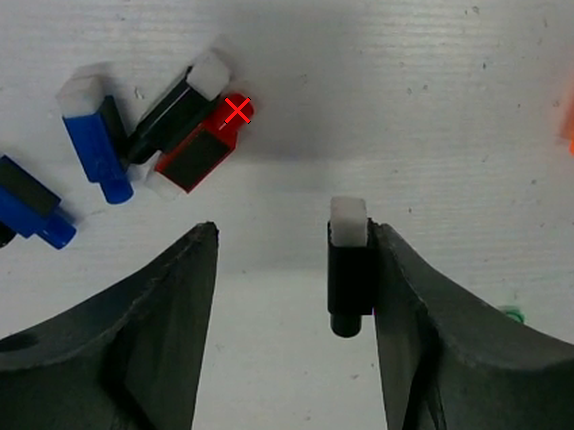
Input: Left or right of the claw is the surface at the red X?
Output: left
